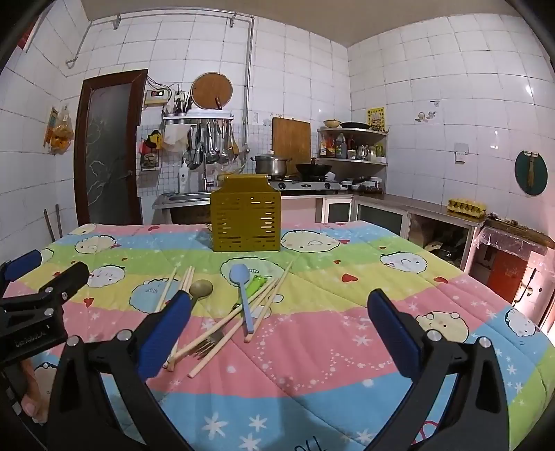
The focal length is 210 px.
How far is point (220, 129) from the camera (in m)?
1.61
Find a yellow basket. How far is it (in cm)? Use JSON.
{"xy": [245, 209], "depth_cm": 44.5}
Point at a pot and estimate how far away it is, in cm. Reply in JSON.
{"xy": [272, 165], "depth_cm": 153.2}
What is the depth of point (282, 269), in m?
0.38
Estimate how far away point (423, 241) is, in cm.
126.4
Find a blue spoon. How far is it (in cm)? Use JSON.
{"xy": [239, 274], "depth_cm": 34.1}
